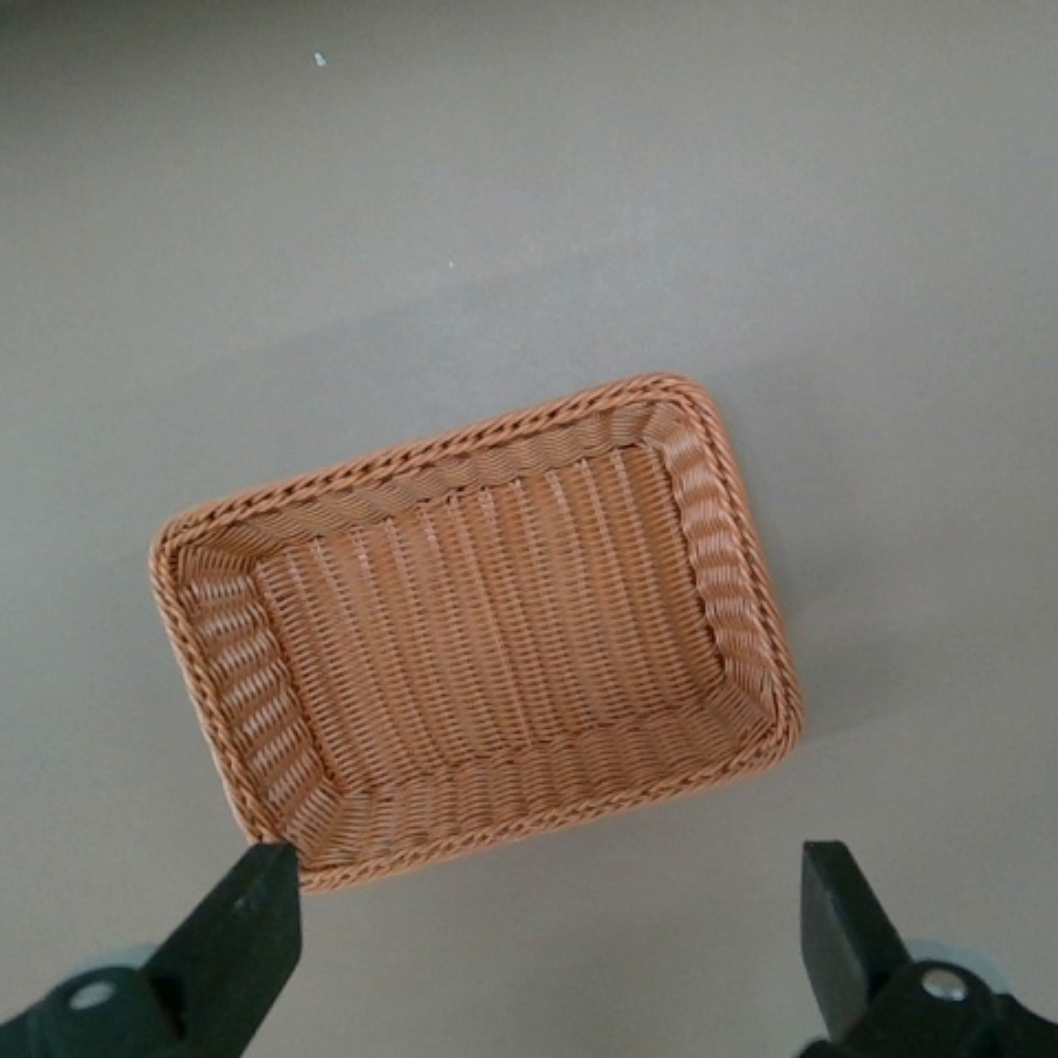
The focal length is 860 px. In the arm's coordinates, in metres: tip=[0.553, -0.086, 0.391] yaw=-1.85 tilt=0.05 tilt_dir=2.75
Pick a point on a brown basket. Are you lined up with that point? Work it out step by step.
Brown basket: pixel (424, 452)
Going straight down, the gripper lands at: (594, 550)
Error right in the picture: about -0.094 m
Error up in the picture: about 0.067 m
Picture right, in the arm's axes = (cos(yaw), sin(yaw)) = (cos(-1.85), sin(-1.85)) = (-0.276, -0.961)
Picture up, in the arm's axes = (-sin(yaw), cos(yaw)) = (0.961, -0.276)
Move = error right * picture right + error up * picture up = -0.094 * (-0.276, -0.961) + 0.067 * (0.961, -0.276) = (0.090, 0.072) m
Goal = tip + move = (0.553, -0.086) + (0.090, 0.072) = (0.643, -0.014) m
Distance to move = sqrt(0.090^2 + 0.072^2) = 0.115 m
Lined up (within 0.02 m)? 0.115 >= 0.02, so no
